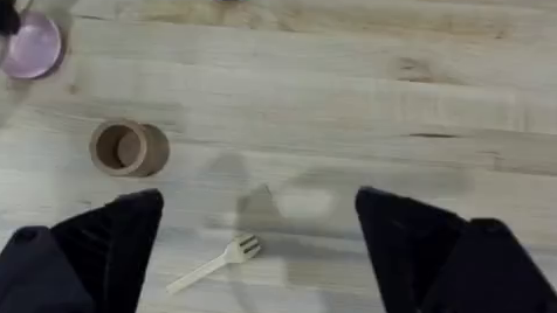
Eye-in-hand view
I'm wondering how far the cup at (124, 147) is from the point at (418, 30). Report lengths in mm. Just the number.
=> 348
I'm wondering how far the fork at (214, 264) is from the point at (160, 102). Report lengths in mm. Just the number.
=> 191
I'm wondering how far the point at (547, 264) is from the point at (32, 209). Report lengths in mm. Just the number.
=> 565
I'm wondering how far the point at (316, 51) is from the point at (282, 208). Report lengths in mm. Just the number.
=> 179
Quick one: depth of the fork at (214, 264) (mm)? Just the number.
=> 461
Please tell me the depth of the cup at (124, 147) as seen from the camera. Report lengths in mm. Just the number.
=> 455
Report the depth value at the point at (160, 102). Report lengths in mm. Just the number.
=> 477
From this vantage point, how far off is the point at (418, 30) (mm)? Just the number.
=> 487
